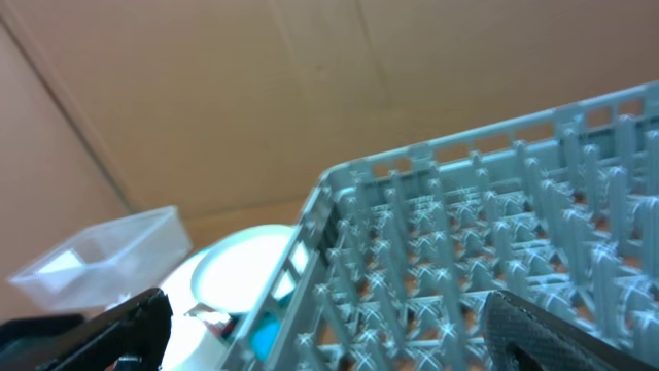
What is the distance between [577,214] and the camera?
26.3 centimetres

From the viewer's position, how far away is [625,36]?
1.470 feet

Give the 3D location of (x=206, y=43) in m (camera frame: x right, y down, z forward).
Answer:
(-0.240, -0.280, 0.663)

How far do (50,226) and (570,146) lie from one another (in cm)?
115.6

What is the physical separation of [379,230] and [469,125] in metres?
0.25

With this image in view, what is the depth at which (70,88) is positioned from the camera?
875 millimetres

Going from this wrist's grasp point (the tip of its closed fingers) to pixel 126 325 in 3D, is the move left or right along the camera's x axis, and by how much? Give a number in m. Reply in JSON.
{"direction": "left", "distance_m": 0.045}

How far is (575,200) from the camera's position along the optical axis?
413 millimetres

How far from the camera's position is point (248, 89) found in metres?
0.68

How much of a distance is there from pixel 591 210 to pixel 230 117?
644 millimetres

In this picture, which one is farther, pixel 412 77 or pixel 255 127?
pixel 255 127

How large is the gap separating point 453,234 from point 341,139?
310mm

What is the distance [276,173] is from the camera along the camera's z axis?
755 mm

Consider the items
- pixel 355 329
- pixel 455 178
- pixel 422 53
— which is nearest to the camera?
pixel 355 329

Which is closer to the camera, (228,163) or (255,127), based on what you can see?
(255,127)

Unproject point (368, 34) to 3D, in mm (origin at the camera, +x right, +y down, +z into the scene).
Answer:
(69, -248, 554)

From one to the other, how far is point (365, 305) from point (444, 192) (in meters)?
0.23

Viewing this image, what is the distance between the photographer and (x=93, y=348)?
6.5cm

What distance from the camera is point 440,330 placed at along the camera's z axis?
309 millimetres

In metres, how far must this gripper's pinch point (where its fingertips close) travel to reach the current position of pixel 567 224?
0.27

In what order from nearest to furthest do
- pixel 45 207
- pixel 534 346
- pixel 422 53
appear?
pixel 534 346 < pixel 422 53 < pixel 45 207

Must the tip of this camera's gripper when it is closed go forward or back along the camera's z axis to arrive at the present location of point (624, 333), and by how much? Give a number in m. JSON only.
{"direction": "forward", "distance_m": 0.146}

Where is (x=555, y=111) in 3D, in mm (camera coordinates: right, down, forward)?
(290, -91, 419)

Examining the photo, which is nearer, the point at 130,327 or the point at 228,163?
the point at 130,327

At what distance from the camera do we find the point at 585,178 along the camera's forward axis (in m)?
0.39

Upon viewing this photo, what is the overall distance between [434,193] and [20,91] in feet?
3.52

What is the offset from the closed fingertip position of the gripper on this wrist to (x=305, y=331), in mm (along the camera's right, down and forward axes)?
(-22, 118, 251)
